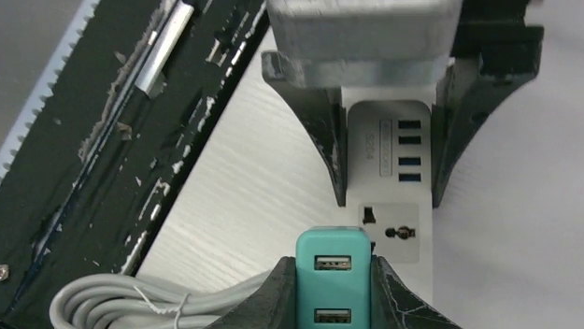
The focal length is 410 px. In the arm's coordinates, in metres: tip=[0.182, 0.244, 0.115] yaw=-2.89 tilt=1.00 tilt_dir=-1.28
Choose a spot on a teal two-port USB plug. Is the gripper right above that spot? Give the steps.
Teal two-port USB plug: pixel (333, 287)
Going straight down, the gripper lands at: (334, 263)
Error right in the picture: about 0.000 m
Error up in the picture: about -0.008 m
Picture right, in the arm's axes = (cos(yaw), sin(yaw)) = (cos(-2.89), sin(-2.89)) = (-0.969, -0.249)
Picture up, in the arm's axes = (-sin(yaw), cos(yaw)) = (0.249, -0.969)
Move = error right * picture right + error up * picture up = 0.000 * (-0.969, -0.249) + (-0.008) * (0.249, -0.969) = (-0.002, 0.008) m
Target = tip + move = (0.182, 0.244) + (-0.002, 0.008) = (0.180, 0.252) m
Distance to move = sqrt((-0.002)^2 + 0.008^2) = 0.008 m
Lined up (within 0.02 m)? 0.008 < 0.02, so yes
